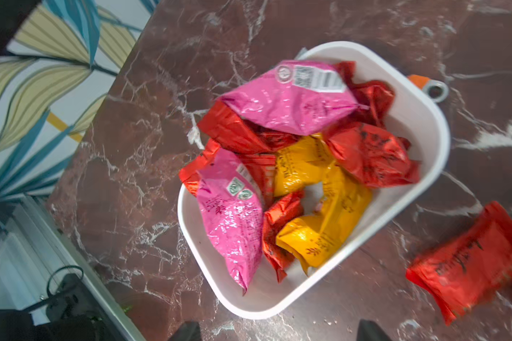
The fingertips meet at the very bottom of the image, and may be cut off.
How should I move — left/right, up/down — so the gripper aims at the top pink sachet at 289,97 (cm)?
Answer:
Right by 0.9 centimetres; up by 6.4 centimetres
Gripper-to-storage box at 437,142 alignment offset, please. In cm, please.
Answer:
Right by 12.6 centimetres; up by 3.6 centimetres
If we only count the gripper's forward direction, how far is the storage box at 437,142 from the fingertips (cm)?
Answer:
About 12.8 centimetres
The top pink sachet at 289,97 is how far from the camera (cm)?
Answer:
About 20.7 centimetres
